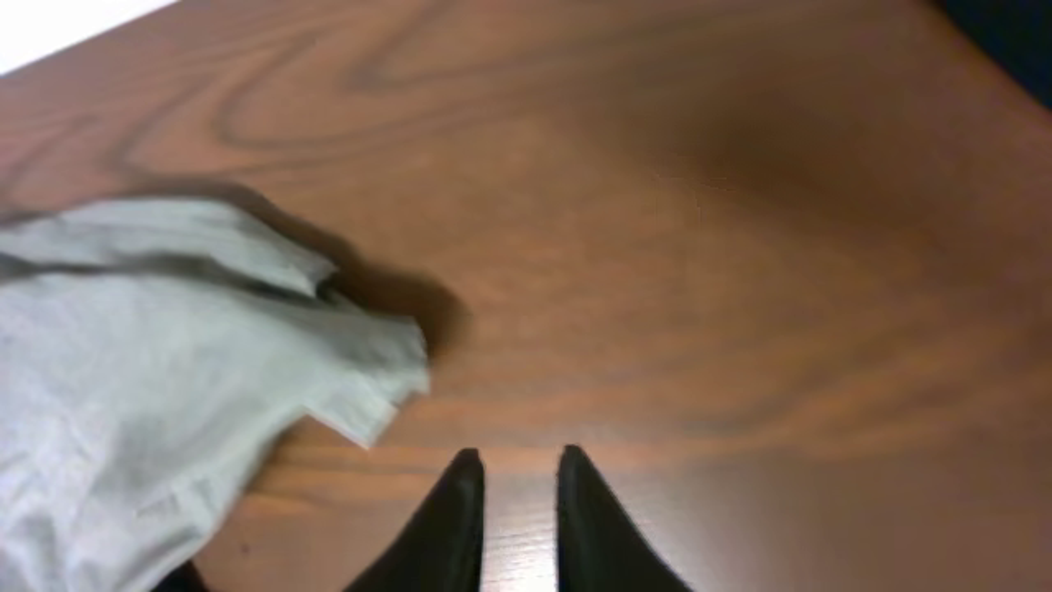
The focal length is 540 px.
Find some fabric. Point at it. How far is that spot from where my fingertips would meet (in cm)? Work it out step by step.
Where the fingertips would meet: pixel (519, 489), depth ≈ 9.5 cm
Fabric: pixel (176, 346), depth ≈ 32.8 cm
Ahead = object depth - fingertip depth = 32.8 - 9.5 = 23.3 cm
Right of the fingertips ≈ -21.3 cm
Down from the fingertips ≈ -0.2 cm
Distance = √(ahead² + right² + down²) = √(23.3² + (-21.3)² + (-0.2)²) = 31.6 cm
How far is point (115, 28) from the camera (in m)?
0.38
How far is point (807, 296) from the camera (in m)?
0.24
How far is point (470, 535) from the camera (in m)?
0.07
